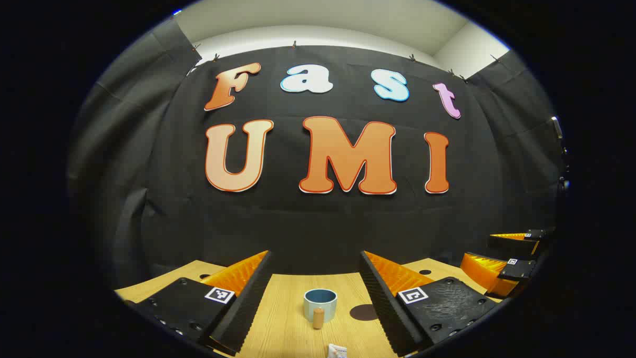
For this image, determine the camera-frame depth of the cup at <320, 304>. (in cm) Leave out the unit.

28.7

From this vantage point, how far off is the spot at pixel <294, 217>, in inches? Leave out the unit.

23.6

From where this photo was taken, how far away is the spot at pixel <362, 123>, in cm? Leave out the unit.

62.4

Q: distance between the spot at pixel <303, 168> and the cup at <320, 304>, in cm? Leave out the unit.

49.5

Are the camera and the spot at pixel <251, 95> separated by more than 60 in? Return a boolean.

False

